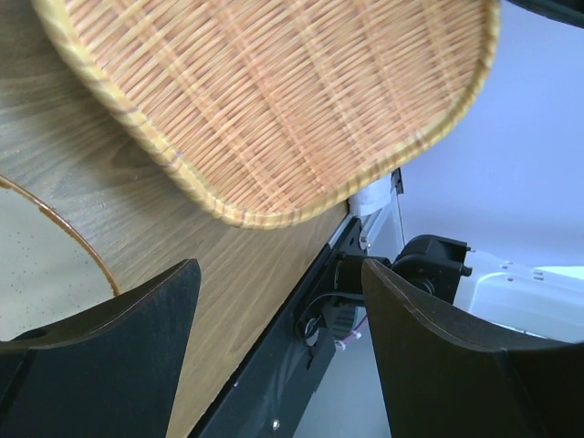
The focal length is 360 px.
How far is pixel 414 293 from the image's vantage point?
0.337 ft

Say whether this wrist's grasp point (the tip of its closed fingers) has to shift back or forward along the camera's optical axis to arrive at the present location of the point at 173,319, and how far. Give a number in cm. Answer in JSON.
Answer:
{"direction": "back", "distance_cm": 2.9}

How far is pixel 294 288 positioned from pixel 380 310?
26.7cm

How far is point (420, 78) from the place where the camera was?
0.21 metres

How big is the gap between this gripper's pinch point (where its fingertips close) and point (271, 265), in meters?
0.19

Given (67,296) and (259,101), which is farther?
(259,101)

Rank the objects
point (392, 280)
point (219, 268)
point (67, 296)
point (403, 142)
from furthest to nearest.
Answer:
point (219, 268) → point (403, 142) → point (67, 296) → point (392, 280)

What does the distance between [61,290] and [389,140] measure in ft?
0.64

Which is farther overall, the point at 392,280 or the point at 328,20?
the point at 328,20

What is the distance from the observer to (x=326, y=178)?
0.23 meters

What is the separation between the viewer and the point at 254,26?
0.560ft

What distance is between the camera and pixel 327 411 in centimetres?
44.2

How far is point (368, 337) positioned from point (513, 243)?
34.4 centimetres

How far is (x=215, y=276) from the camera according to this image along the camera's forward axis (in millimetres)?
271

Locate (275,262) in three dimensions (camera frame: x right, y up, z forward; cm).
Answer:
(-1.8, -3.7, 33.9)

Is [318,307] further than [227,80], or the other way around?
[318,307]

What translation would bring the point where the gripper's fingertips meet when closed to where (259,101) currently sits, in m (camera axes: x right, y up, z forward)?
(-0.012, 0.083, 0.040)

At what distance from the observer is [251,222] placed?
21.1 cm

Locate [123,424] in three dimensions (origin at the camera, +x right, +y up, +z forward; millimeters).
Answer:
(-42, -49, 86)

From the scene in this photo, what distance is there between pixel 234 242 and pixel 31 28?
17.9cm

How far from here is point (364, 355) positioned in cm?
55.7

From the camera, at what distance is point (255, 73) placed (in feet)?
0.60

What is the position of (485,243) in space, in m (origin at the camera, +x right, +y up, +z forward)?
(0.372, -0.039, 0.689)

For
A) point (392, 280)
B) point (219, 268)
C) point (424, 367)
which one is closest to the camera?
point (424, 367)

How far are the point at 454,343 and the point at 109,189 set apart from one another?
19.0cm

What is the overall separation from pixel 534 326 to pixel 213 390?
29.2 cm

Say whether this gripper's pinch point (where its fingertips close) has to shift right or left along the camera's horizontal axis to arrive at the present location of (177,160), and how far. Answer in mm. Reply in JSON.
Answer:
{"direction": "left", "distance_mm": 51}
